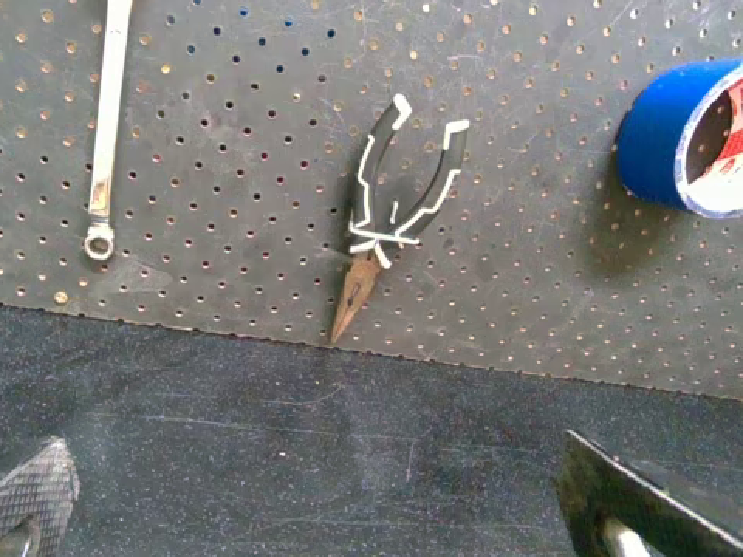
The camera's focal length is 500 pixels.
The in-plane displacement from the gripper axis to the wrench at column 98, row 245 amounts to 0.150 m to the left and 0.054 m down.
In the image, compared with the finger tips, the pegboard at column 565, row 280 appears higher.
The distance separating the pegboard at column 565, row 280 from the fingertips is 0.343 m.
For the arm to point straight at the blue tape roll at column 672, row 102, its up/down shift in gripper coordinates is 0.035 m up.
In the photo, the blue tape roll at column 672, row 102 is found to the right of the gripper.
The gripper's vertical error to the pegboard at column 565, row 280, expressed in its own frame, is 0.094 m down.
